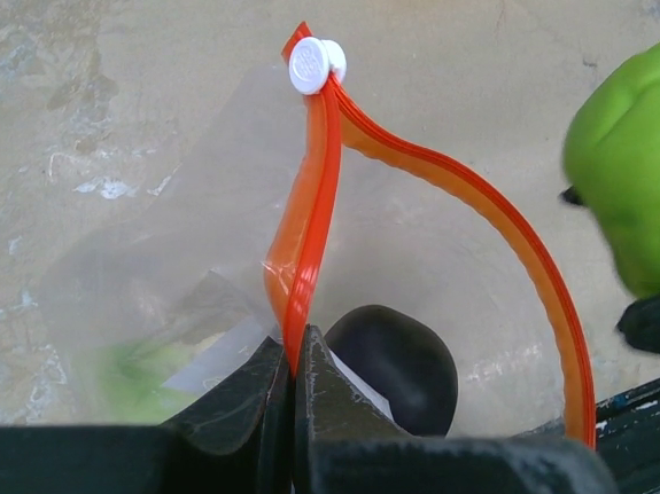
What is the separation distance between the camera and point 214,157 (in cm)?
35.3

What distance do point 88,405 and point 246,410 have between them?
0.963ft

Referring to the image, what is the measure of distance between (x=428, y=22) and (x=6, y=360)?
15.34 inches

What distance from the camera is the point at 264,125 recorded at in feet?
1.184

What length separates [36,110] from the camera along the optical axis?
0.338 meters

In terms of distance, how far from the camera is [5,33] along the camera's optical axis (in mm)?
340

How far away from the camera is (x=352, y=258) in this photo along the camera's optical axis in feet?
1.184

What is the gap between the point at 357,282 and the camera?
35.9 centimetres

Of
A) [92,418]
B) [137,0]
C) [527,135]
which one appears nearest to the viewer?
[92,418]

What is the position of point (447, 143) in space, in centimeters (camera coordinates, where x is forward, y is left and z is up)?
(38.0, -8.9, 7.9)

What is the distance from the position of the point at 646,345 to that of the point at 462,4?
36.1cm

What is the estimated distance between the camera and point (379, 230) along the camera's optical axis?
0.366 m

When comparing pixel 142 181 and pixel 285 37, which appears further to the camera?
pixel 285 37

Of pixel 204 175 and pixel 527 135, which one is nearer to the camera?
pixel 204 175

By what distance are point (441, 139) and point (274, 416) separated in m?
0.330

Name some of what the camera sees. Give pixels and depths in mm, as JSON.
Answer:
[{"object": "white slider", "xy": [316, 65], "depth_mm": 143}]

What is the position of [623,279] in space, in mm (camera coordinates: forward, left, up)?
(110, -65, -7)

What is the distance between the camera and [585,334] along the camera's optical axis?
0.381 m
